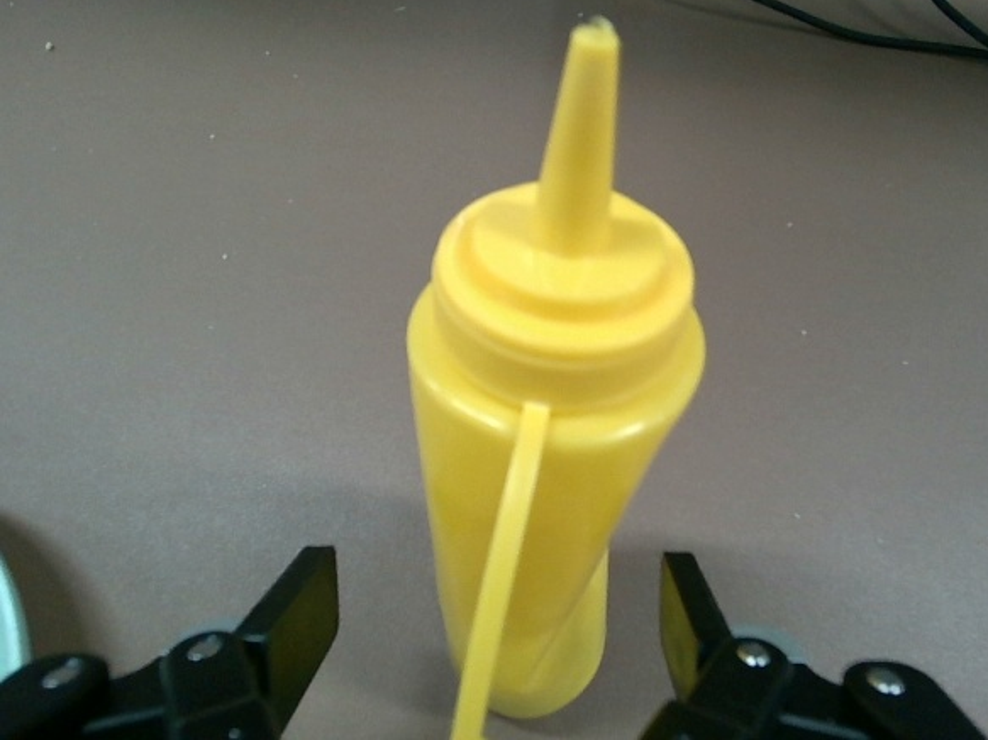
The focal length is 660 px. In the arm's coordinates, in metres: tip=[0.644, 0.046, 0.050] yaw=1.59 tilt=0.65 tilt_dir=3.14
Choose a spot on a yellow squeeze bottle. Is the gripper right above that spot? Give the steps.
Yellow squeeze bottle: pixel (555, 337)
Spot straight below the gripper: (503, 574)
Offset right in the image ≈ 0.011 m
Offset up in the image ≈ 0.017 m
Image right, in the arm's axes = (cos(yaw), sin(yaw)) = (cos(1.59), sin(1.59)) = (-0.019, 1.000)
Image up, in the arm's axes = (-sin(yaw), cos(yaw)) = (-1.000, -0.019)
Move = offset right * image right + offset up * image up = 0.011 * (-0.019, 1.000) + 0.017 * (-1.000, -0.019) = (-0.017, 0.011) m
Goal = tip + move = (0.644, 0.046) + (-0.017, 0.011) = (0.627, 0.057) m
Distance to move = sqrt((-0.017)^2 + 0.011^2) = 0.02025 m
Lined up (within 0.02 m)? 0.02025 >= 0.02, so no
